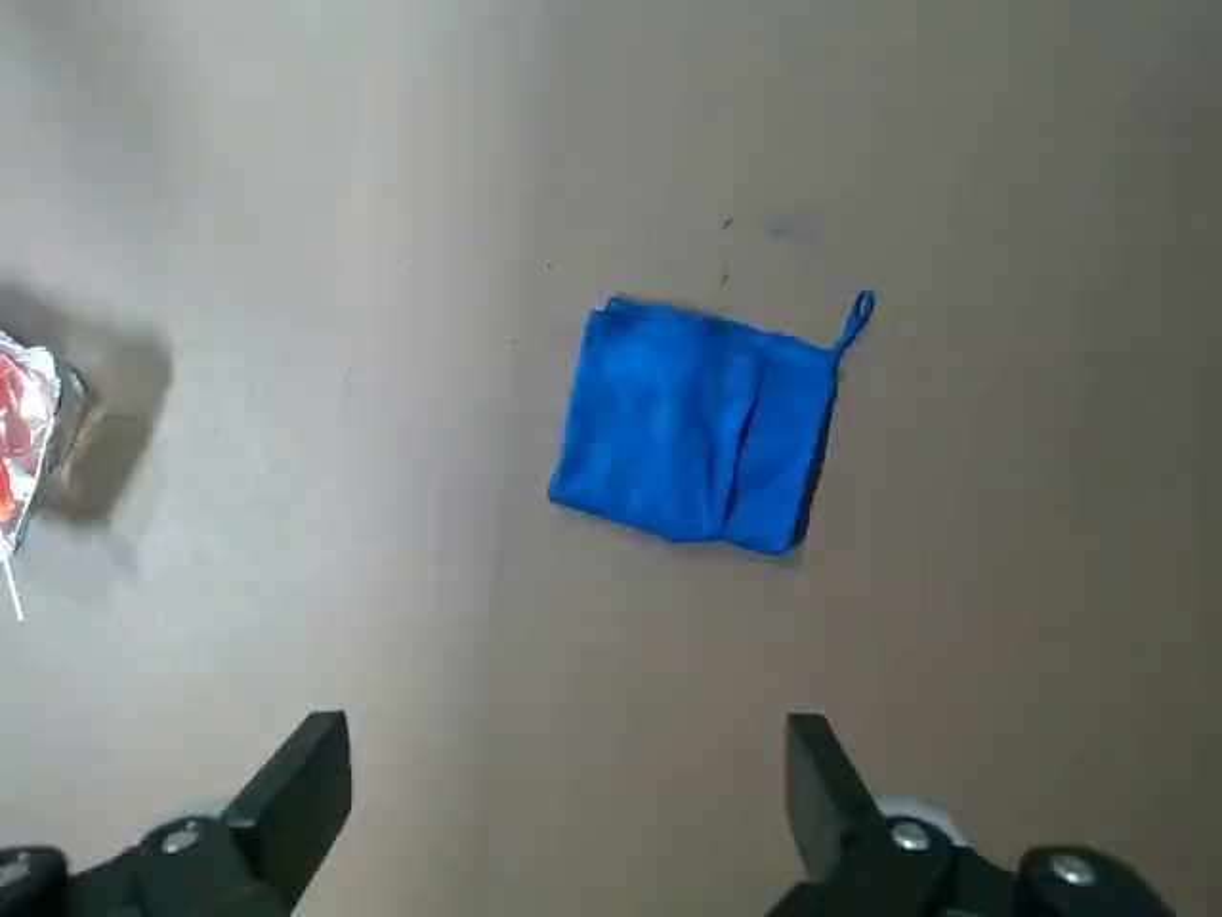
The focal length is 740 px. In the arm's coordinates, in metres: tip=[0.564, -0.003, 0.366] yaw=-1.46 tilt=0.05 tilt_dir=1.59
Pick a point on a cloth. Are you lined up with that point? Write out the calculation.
Cloth: pixel (697, 411)
Going straight down, the gripper lands at: (626, 485)
Offset right in the image: about 0.048 m
Offset up in the image: about 0.050 m
Image right, in the arm's axes = (cos(yaw), sin(yaw)) = (cos(-1.46), sin(-1.46)) = (0.111, -0.994)
Image up, in the arm's axes = (-sin(yaw), cos(yaw)) = (0.994, 0.111)
Move = offset right * image right + offset up * image up = 0.048 * (0.111, -0.994) + 0.050 * (0.994, 0.111) = (0.055, -0.042) m
New position = tip + move = (0.564, -0.003) + (0.055, -0.042) = (0.619, -0.045) m
Distance to move = sqrt(0.055^2 + (-0.042)^2) = 0.069 m
Lined up (within 0.02 m)? 0.069 >= 0.02, so no
